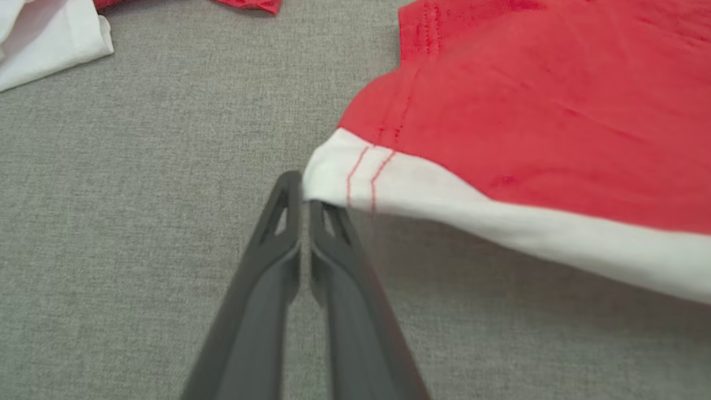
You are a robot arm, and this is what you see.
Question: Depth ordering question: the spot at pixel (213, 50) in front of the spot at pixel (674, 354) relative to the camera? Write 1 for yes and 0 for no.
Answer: 0

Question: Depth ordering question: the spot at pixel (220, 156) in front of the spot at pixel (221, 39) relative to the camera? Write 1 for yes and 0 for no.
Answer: 1

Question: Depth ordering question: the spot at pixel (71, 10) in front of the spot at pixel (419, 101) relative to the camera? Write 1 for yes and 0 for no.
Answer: 0

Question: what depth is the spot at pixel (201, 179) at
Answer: ~0.16 metres

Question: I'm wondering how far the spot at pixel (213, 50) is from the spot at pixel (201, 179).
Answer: ~0.08 metres

